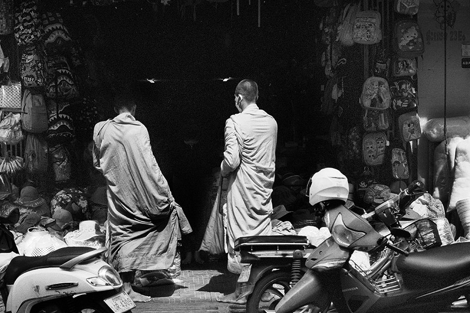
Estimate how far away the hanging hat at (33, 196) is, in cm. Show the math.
Opposite edges: (17, 200), (45, 200)
Actual size ~ 29.9 cm
Apparent size = 45 - 17 = 28 px
Focal length ~ 720 px
Distance from the camera = focal length * actual size / apparent size = 720 * 29.9 / 28 = 768.9 cm
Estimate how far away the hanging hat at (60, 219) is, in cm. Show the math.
Opposite edges: (60, 207), (60, 230)
Actual size ~ 25.0 cm
Apparent size = 230 - 207 = 23 px
Distance from the camera = focal length * actual size / apparent size = 720 * 25.0 / 23 = 782.6 cm
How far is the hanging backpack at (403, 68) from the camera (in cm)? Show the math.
Opposite edges: (392, 67), (416, 67)
Actual size ~ 26.0 cm
Apparent size = 416 - 392 = 24 px
Distance from the camera = focal length * actual size / apparent size = 720 * 26.0 / 24 = 780.0 cm
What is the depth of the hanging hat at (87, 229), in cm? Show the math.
Opposite edges: (72, 235), (101, 226)
Actual size ~ 31.7 cm
Apparent size = sqrt((101 - 72)**2 + (235 - 226)**2) = 30 px
Distance from the camera = focal length * actual size / apparent size = 720 * 31.7 / 30 = 760.8 cm
